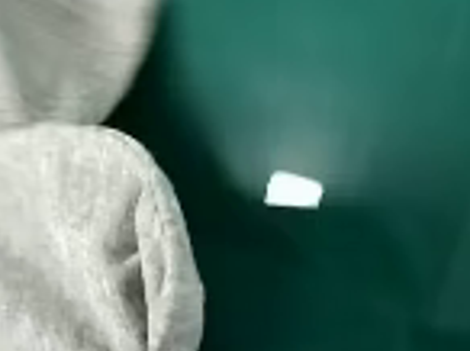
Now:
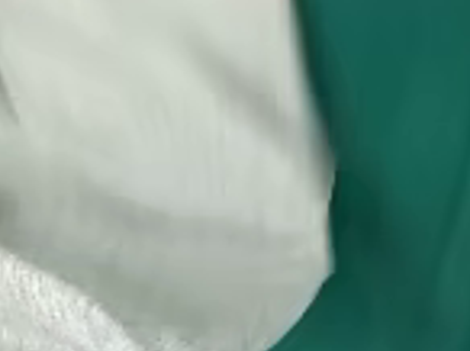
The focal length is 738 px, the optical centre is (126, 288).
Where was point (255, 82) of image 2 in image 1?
out of view
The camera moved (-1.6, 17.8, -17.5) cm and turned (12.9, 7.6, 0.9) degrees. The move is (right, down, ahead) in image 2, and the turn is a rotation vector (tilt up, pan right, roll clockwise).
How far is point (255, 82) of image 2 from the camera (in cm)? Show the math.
Match in image 1: out of view, so can't triangulate
Depth by eye ≈ 27.0 cm
